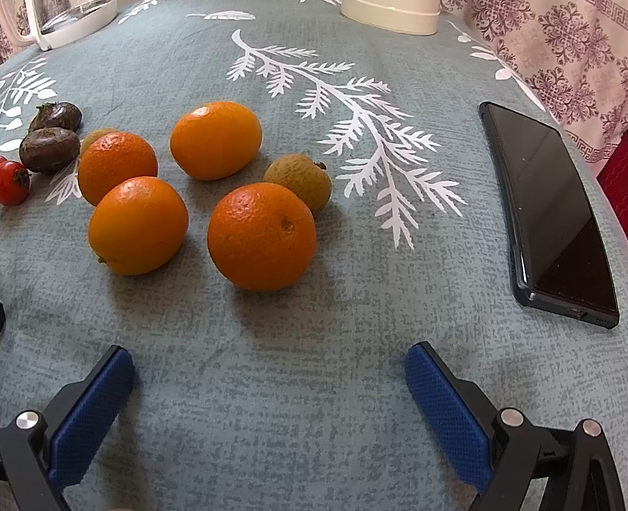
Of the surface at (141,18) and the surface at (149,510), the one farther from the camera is the surface at (141,18).
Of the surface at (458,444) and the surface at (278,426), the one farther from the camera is the surface at (278,426).
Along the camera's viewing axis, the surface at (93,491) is 7.2 cm out.
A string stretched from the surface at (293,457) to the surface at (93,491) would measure 7.0 cm.
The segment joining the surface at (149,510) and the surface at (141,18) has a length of 53.0 cm.
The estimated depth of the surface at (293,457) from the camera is 9.0 cm.
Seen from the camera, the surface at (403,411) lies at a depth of 10.1 cm.
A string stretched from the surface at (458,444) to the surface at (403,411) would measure 3.1 cm.
